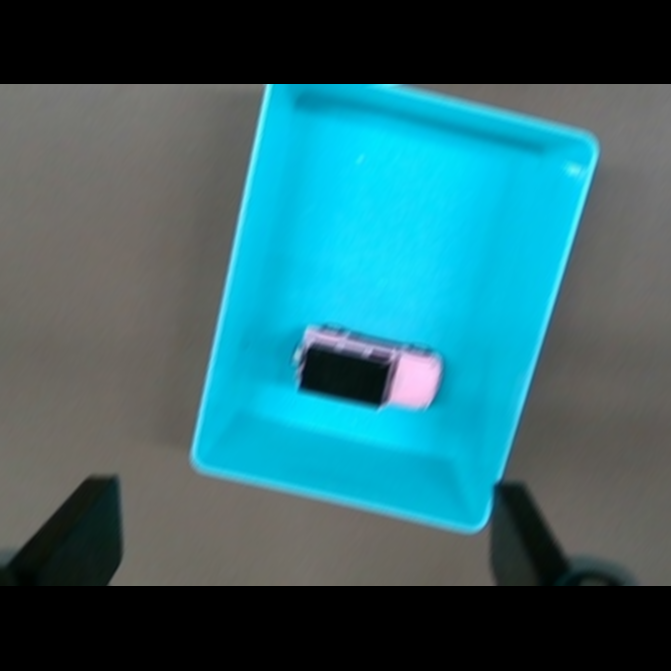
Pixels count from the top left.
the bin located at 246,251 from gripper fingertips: 34.8 centimetres
